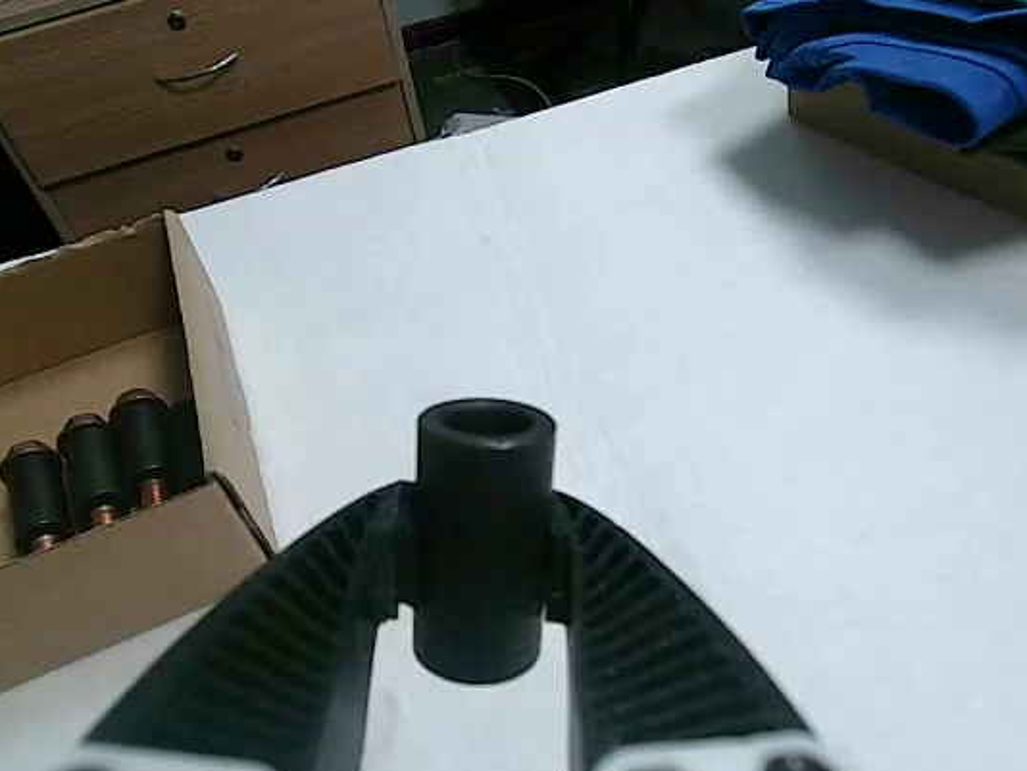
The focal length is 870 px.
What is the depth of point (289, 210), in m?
0.409
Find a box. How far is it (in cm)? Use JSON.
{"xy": [204, 318], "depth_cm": 29.8}
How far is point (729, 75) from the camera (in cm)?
41.8
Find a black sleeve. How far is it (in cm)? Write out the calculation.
Position in the image: (485, 535)
Endpoints: (487, 684), (496, 401)
Size in pixels = √((496 − 487)² + (684 − 401)²) = 283 px
Physical size ≈ 4.4 cm
Distance = focal length × physical size / size in pixels = 870 × 4.4 / 283 = 13.5 cm
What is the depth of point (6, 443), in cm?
33.4
